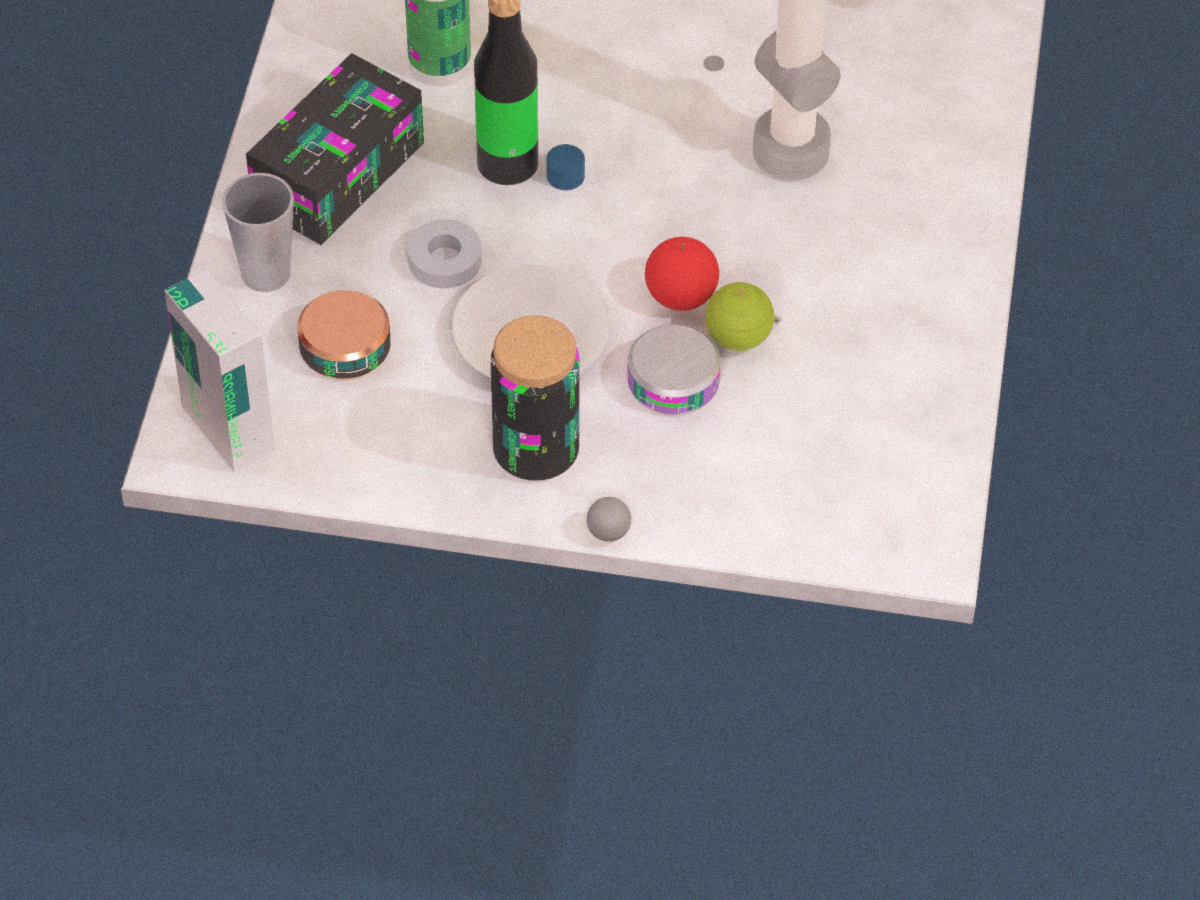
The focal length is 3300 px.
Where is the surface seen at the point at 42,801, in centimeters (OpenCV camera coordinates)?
(-59.6, 37.6, 352.5)

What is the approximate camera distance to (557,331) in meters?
2.886

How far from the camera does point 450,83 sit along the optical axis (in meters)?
3.268

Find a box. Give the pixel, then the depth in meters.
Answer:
[220,369], 2.859 meters

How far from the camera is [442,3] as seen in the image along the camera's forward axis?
3.177 metres

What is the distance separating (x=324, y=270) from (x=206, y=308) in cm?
26.5

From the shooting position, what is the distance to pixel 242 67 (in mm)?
4179

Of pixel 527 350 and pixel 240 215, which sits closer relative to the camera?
pixel 527 350

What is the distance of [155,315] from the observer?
154.81 inches

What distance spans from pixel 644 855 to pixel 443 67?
0.865 metres

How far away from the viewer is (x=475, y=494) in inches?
116.74

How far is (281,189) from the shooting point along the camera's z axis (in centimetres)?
305.7

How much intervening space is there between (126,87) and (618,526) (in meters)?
1.486

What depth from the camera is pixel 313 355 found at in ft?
9.925

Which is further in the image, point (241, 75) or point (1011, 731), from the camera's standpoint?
point (241, 75)

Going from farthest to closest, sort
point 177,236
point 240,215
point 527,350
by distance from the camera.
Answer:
1. point 177,236
2. point 240,215
3. point 527,350

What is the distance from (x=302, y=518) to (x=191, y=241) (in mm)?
1114

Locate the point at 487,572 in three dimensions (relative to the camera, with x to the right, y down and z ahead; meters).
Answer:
(-0.127, 0.138, 3.710)
